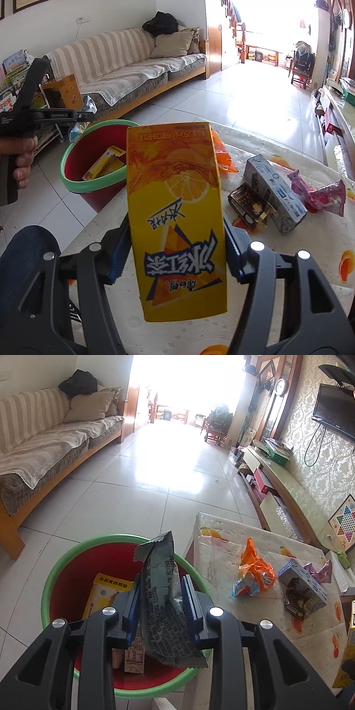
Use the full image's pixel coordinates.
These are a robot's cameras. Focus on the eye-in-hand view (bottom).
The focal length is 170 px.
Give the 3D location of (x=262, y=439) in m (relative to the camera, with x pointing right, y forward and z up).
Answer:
(1.181, 1.810, 1.267)

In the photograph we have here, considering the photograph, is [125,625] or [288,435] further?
[288,435]

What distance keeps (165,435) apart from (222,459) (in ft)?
3.41

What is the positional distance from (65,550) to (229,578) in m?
0.77

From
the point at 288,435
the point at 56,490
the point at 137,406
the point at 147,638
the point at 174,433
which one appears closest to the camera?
the point at 147,638

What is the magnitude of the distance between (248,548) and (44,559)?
0.87m

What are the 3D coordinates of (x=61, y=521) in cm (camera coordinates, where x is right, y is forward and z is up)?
(-68.2, 82.0, 7.3)

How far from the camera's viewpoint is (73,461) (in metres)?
0.91

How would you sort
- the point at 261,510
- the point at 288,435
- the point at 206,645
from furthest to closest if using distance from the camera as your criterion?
the point at 288,435 > the point at 261,510 > the point at 206,645

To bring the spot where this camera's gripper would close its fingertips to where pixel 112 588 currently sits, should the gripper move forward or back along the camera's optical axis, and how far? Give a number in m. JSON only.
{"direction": "forward", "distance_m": 0.136}

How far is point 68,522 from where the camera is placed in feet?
2.72

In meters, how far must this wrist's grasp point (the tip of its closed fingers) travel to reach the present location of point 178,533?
0.85

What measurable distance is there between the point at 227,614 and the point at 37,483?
0.97 meters

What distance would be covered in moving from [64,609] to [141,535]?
714 mm

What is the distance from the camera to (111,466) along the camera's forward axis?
54.11 inches

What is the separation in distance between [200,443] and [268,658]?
3.01m

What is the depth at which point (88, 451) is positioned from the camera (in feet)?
3.65

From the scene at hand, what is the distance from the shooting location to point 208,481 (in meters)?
1.58

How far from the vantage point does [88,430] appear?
99.0 cm

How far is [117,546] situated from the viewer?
0.26m

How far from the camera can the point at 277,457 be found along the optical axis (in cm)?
145.0

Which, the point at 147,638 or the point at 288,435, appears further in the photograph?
the point at 288,435

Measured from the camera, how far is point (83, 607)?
24.8cm

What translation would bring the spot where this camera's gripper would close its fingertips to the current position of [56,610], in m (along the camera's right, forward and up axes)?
(-0.159, 0.045, -0.071)

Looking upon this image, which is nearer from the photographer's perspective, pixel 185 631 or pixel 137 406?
pixel 185 631

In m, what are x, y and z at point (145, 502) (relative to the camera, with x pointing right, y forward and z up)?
(-0.217, 1.112, 0.205)

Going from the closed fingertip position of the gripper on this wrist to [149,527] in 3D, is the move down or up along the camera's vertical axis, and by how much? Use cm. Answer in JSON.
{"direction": "up", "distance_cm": 6.6}
